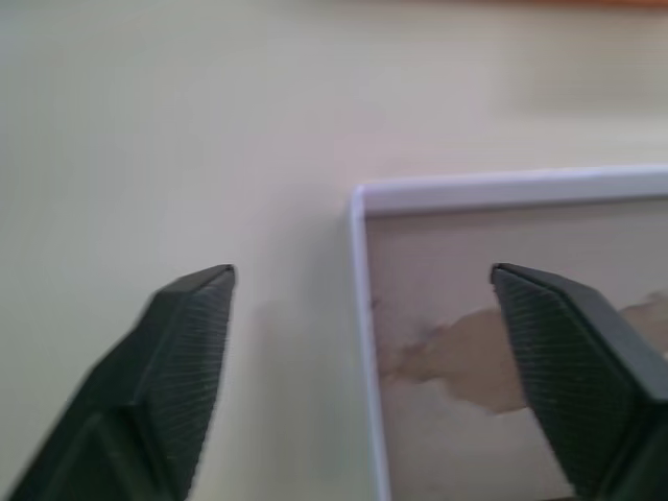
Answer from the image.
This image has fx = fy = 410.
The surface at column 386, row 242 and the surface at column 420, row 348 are 0.034 m apart.
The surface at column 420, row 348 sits 0.122 m from the camera.
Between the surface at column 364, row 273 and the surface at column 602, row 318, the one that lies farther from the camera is the surface at column 364, row 273.
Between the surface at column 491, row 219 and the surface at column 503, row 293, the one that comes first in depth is the surface at column 503, row 293.
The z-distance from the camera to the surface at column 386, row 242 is 0.130 m.
